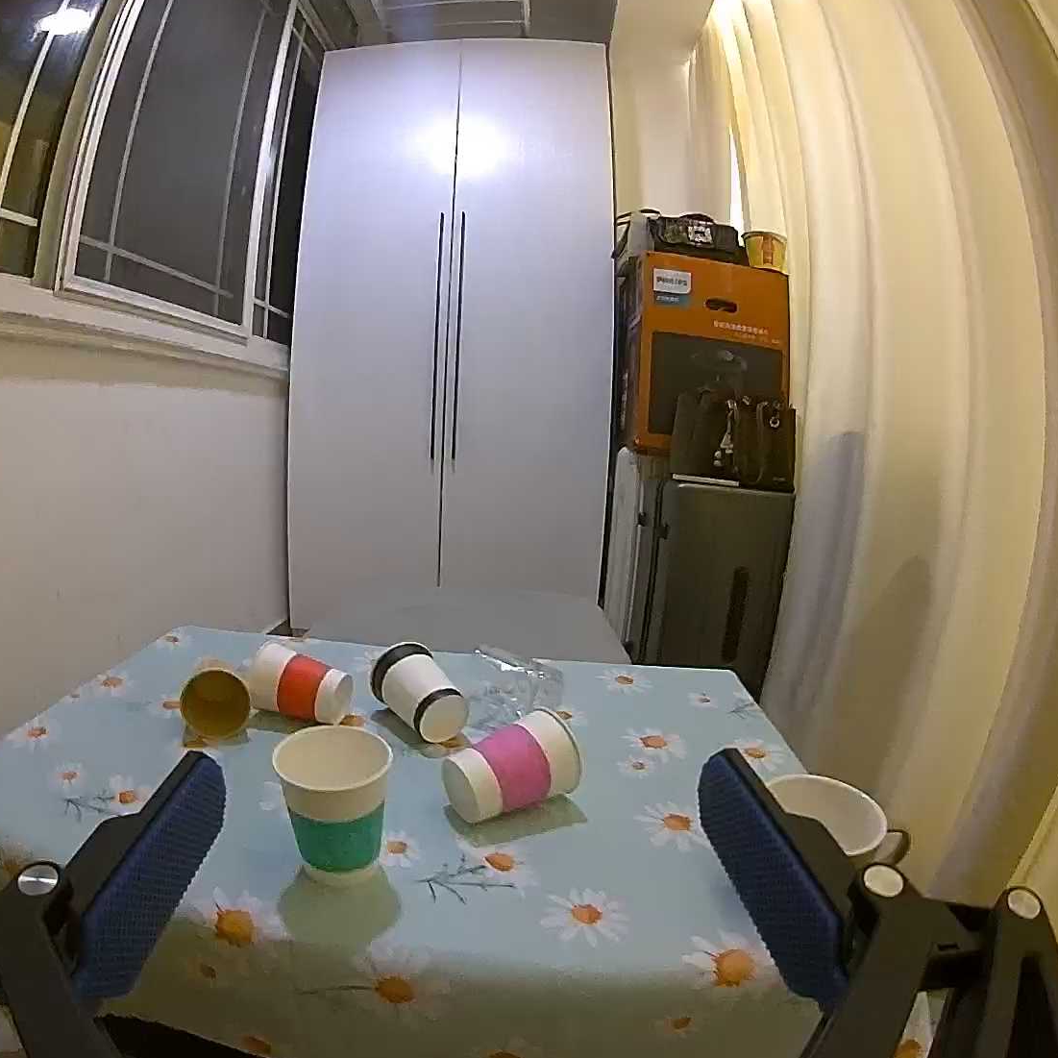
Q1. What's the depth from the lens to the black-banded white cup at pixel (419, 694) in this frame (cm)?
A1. 54.1 cm

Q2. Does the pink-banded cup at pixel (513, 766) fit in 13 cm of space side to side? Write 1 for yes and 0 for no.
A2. 1

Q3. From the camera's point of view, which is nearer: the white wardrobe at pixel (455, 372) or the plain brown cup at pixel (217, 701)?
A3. the plain brown cup

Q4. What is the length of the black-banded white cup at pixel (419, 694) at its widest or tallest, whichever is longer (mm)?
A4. 110 mm

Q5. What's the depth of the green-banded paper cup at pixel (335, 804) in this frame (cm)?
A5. 32.2 cm

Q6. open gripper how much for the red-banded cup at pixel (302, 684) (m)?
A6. 0.065 m

